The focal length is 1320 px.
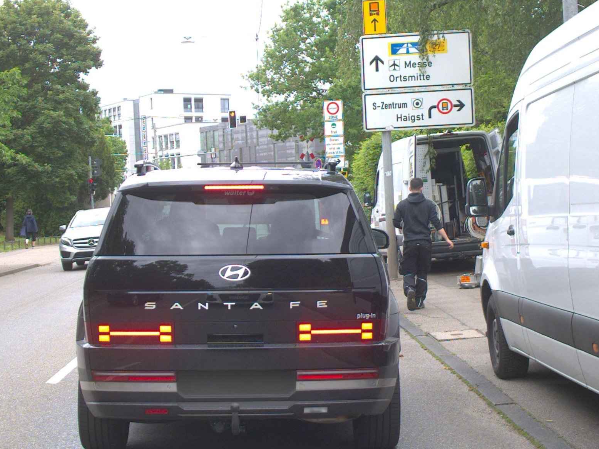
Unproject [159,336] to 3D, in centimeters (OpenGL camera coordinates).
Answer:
(-74, -59, -700)

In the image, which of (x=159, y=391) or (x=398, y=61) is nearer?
(x=159, y=391)

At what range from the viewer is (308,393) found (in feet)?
22.9

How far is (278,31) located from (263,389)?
58.2m

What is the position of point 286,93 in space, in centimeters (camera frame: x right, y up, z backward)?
(-60, 627, -6335)

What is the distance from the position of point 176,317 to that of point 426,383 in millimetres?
4620

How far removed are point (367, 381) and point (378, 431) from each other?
0.70 m

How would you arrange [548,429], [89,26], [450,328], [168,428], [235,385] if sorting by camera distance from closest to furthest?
[235,385] < [168,428] < [548,429] < [450,328] < [89,26]

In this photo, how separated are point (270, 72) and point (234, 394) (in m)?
56.6

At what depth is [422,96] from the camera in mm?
23852

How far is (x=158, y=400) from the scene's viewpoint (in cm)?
698

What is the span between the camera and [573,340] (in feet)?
25.6

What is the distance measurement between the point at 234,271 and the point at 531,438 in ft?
8.42

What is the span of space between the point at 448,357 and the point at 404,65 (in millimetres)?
11914

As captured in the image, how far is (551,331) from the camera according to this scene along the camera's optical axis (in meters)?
8.72

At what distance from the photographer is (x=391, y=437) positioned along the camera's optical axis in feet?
25.1

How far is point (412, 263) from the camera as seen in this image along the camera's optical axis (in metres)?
17.2

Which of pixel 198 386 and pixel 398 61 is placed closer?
pixel 198 386

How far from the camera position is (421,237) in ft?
56.4

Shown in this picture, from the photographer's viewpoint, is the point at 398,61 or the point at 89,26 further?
the point at 89,26

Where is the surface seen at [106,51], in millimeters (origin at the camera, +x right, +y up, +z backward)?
(-8836, 7865, -60324)

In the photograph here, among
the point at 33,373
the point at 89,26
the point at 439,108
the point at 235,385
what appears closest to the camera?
the point at 235,385

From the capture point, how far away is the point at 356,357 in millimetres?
7032
